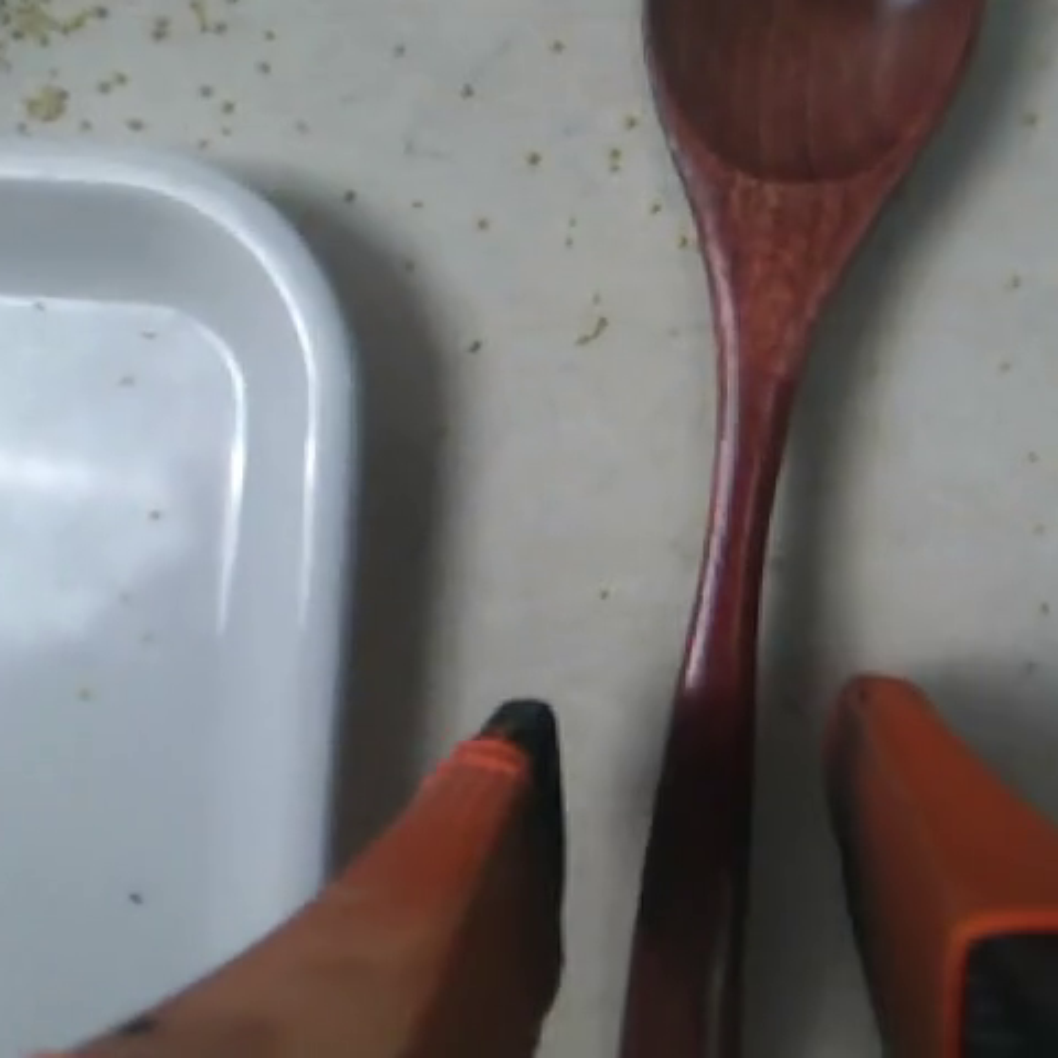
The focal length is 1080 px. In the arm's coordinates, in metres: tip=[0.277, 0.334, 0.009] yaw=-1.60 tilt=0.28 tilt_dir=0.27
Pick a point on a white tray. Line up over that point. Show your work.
White tray: at (170, 391)
Where the gripper would land: (703, 790)
Offset right in the picture ≈ -0.069 m
Offset up in the picture ≈ 0.042 m
Picture right, in the arm's axes = (cos(yaw), sin(yaw)) = (cos(-1.60), sin(-1.60)) = (-0.029, -1.000)
Picture up, in the arm's axes = (-sin(yaw), cos(yaw)) = (1.000, -0.029)
Move = offset right * picture right + offset up * picture up = -0.069 * (-0.029, -1.000) + 0.042 * (1.000, -0.029) = (0.044, 0.068) m
Target = tip + move = (0.277, 0.334) + (0.044, 0.068) = (0.321, 0.402) m
Length of the move = sqrt(0.044^2 + 0.068^2) = 0.081 m
Lined up before the move (within 0.02 m)? 0.081 >= 0.02, so no
